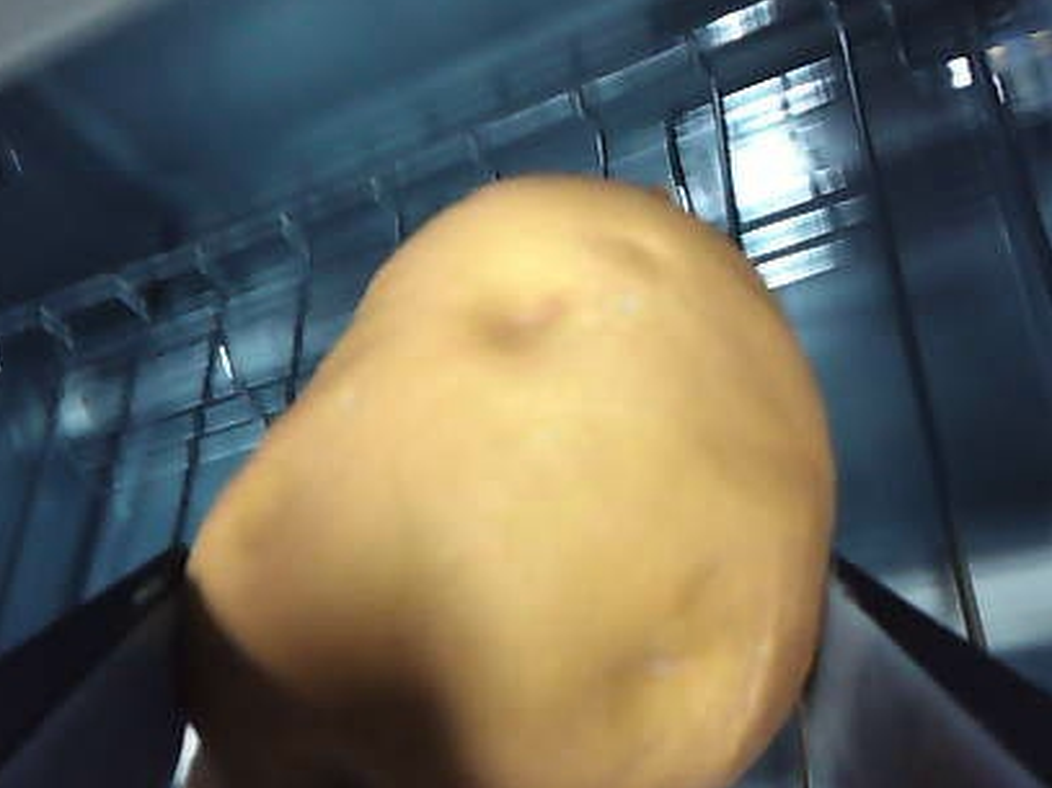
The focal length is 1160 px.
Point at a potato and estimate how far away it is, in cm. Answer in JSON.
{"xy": [518, 574], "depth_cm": 9.5}
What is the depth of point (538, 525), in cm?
9.6
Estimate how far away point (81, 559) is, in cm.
32.8
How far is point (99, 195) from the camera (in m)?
0.36
